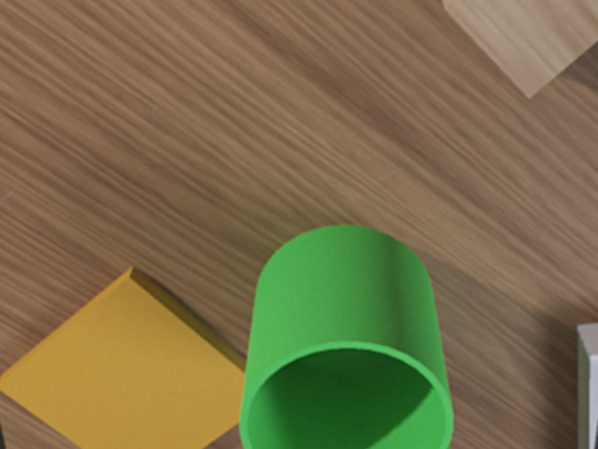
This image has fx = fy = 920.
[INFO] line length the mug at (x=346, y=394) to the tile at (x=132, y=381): 11 cm
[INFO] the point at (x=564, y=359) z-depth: 47 cm
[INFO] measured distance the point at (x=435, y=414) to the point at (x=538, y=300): 9 cm
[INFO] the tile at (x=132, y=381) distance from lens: 47 cm
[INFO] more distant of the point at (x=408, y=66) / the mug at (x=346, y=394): The mug at (x=346, y=394)
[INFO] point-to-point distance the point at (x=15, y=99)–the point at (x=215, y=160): 9 cm
